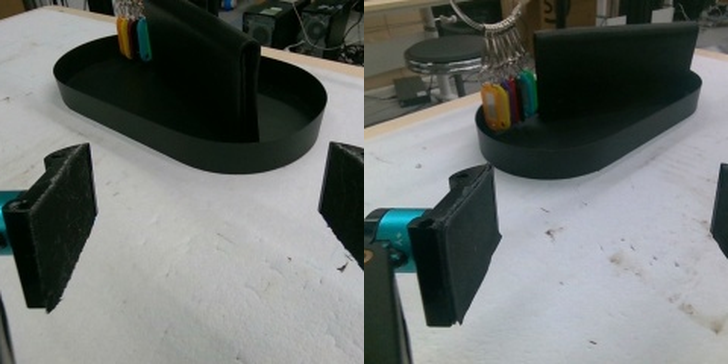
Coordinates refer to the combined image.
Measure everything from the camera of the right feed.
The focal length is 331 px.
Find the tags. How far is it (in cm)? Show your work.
Pixel: (508, 97)
Edge pixels: (483, 110), (535, 93)
Size in the image = sqrt((535 - 483)^2 + (110 - 93)^2) = 55 px
Real size: about 5.4 cm
Depth = focal length * real size / size in the image = 331 * 5.4 / 55 = 32.5 cm
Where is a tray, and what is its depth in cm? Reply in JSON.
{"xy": [513, 149], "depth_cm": 27.6}
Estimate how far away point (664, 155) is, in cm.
31.9
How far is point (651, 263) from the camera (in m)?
0.213
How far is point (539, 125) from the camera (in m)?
0.370
